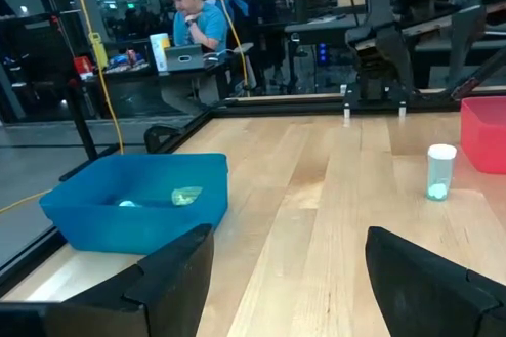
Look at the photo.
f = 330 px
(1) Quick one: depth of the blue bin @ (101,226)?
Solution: 34 cm
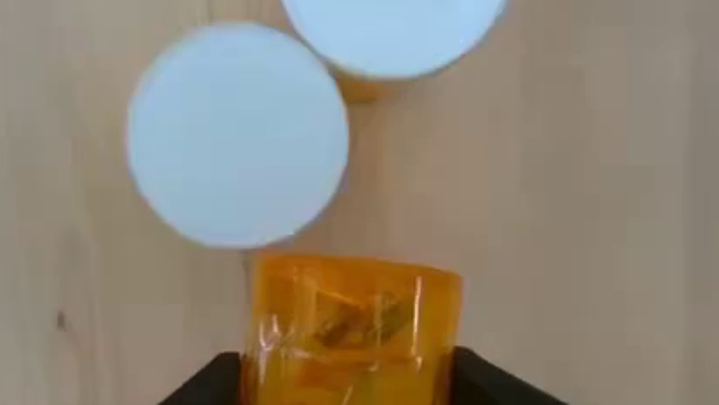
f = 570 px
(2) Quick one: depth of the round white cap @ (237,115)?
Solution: 11 cm
